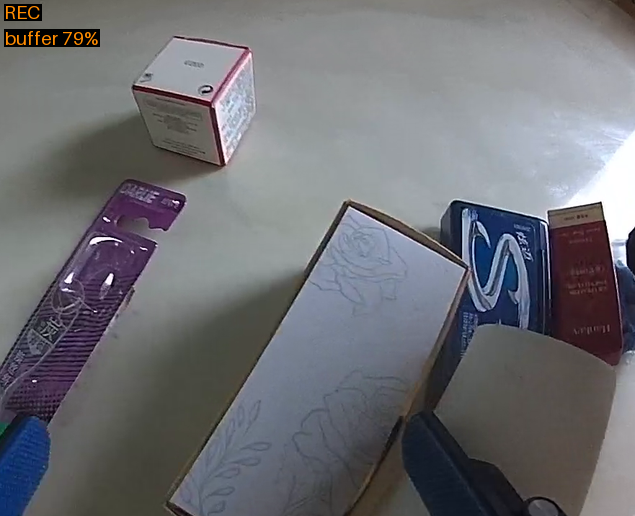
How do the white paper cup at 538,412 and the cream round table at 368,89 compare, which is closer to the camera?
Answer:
the white paper cup
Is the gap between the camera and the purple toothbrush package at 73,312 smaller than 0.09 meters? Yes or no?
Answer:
no
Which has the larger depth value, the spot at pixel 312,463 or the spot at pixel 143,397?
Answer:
the spot at pixel 143,397
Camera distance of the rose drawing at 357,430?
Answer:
about 0.115 meters
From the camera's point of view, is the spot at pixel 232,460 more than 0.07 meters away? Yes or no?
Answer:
yes
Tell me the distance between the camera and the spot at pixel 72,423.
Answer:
about 0.150 meters
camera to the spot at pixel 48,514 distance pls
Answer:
about 0.132 meters
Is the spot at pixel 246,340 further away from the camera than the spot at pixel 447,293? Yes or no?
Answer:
yes
